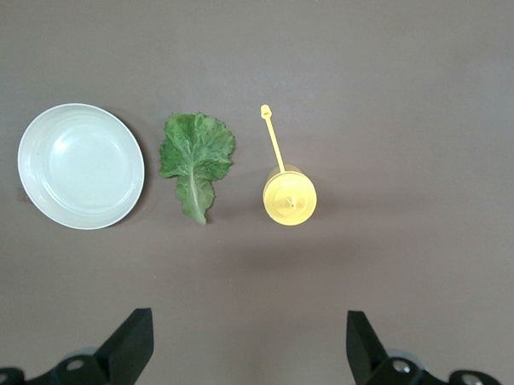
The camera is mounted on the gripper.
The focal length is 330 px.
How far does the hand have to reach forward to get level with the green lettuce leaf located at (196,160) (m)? ~0.37 m
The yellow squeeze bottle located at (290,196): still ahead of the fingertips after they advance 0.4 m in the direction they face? nope
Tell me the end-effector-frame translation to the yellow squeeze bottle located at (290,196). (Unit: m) 0.03 m right; 0.04 m up; 0.21 m forward
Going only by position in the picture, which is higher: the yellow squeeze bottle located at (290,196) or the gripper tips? the yellow squeeze bottle located at (290,196)
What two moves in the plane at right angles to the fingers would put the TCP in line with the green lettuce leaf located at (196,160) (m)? 0.11 m left; 0.08 m up
